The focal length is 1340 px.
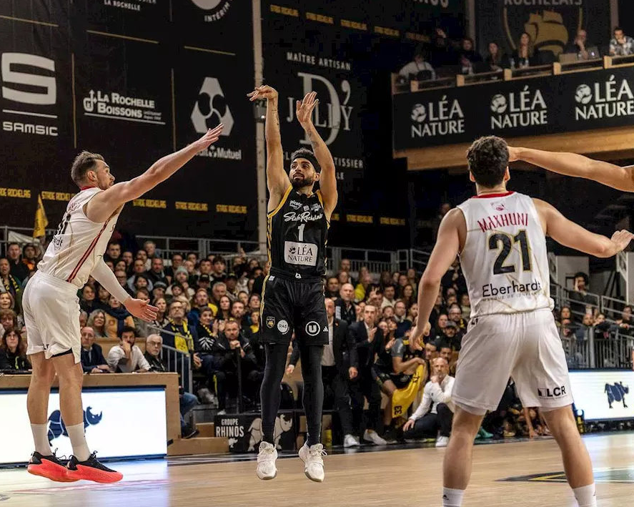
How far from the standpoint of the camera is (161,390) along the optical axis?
675 inches

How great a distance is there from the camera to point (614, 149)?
88.4 ft

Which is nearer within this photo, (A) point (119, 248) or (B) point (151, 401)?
(B) point (151, 401)

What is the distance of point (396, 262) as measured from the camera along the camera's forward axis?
29848 millimetres

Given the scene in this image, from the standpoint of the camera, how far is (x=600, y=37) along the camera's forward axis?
3316 centimetres

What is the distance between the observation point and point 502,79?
28.0m

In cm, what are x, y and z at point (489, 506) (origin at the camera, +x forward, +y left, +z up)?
(827, -107, -156)

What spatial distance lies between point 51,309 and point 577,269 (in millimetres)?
21756

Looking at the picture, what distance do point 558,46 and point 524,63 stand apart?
502cm

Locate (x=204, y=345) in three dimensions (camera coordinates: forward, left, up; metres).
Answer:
(19.38, 1.63, -1.32)

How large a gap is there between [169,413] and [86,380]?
176 centimetres

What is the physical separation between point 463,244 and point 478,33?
27.7 metres

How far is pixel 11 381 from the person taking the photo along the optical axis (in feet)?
51.8

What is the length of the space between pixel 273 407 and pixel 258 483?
1.86 m

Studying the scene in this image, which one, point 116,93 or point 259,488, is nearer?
point 259,488

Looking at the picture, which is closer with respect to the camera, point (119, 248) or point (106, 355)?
point (106, 355)

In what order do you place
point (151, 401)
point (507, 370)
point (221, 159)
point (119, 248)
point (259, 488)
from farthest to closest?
point (221, 159) > point (119, 248) > point (151, 401) > point (259, 488) > point (507, 370)

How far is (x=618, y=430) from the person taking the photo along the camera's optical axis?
22.7 metres

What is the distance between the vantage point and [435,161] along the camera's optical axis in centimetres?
2900

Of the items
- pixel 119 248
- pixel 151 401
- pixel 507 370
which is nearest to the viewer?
pixel 507 370

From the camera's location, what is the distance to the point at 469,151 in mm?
6354

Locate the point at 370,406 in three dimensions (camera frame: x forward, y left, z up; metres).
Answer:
(18.92, -0.76, -2.15)

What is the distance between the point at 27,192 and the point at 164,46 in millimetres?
4490
